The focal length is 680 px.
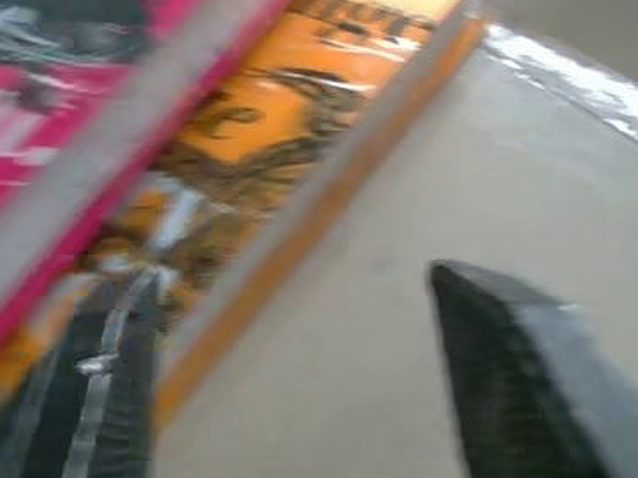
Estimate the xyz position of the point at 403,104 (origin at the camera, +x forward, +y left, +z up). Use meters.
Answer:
(0.224, -0.027, 0.043)

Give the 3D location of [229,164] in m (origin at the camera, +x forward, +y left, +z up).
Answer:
(0.197, 0.026, 0.022)

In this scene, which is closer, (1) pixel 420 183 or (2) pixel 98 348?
(2) pixel 98 348

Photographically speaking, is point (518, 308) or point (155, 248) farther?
point (155, 248)

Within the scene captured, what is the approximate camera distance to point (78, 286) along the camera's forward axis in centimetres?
17.9

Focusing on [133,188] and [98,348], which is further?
[133,188]

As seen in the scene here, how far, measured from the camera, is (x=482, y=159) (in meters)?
0.224

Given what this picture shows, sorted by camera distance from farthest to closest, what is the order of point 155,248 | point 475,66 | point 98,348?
point 475,66
point 155,248
point 98,348

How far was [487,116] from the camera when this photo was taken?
23.5 cm

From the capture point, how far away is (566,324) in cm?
7.7

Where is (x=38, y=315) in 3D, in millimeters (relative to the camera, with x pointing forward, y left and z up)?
(174, 75, -21)

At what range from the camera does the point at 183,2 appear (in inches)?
8.03

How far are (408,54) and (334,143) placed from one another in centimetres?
4.2

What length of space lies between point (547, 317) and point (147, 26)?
0.529ft

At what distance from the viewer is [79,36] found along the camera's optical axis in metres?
0.201

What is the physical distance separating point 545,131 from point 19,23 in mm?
174

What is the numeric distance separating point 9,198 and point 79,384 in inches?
4.36

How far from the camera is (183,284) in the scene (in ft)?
0.569

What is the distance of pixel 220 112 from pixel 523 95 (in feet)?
0.340

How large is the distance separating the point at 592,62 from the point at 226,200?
0.140 metres

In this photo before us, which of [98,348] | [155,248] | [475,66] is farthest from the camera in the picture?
[475,66]

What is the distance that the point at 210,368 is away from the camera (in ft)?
0.606

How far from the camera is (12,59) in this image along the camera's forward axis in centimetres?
19.8
